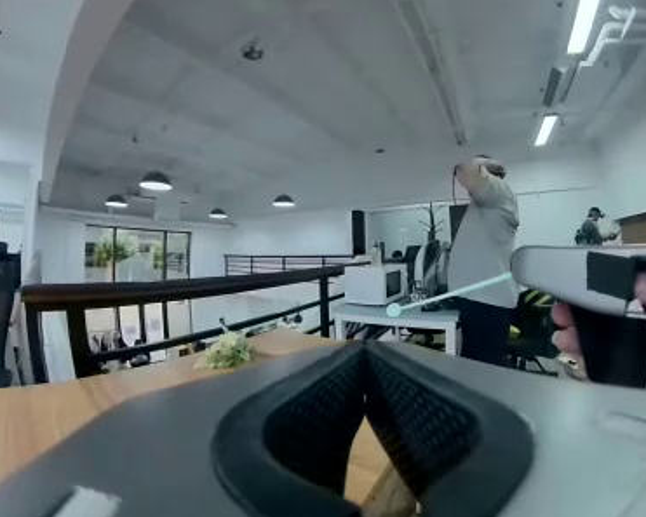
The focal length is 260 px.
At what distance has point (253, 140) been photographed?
5.322 metres

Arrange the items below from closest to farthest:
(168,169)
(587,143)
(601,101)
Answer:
(601,101)
(587,143)
(168,169)

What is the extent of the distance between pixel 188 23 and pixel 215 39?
0.380 metres

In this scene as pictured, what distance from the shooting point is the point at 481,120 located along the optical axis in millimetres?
3884

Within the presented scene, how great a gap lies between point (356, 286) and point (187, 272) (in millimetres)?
6568

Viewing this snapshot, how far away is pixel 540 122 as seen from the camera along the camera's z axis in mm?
2767

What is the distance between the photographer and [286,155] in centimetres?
628.3

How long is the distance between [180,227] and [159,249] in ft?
2.694

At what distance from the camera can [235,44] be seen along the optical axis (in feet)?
8.526

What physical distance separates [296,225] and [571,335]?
7.132 metres

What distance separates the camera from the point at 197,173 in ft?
21.669

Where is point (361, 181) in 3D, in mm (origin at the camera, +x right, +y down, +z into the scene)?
(922, -1892, 6251)

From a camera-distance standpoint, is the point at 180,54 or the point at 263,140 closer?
the point at 180,54

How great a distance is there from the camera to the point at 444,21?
183.6 centimetres

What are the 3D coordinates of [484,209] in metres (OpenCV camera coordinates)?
(0.808, -0.229, 1.145)

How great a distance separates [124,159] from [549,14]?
26.662 ft

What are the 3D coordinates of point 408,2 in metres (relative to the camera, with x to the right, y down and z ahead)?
(0.697, -2.323, 1.631)

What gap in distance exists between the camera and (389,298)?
67.11 inches

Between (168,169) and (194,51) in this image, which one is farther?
(168,169)

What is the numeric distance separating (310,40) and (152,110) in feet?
10.453

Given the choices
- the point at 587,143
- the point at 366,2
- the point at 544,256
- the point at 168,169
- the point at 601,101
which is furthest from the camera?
the point at 168,169

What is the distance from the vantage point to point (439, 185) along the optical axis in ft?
17.453

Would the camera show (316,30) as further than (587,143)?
No
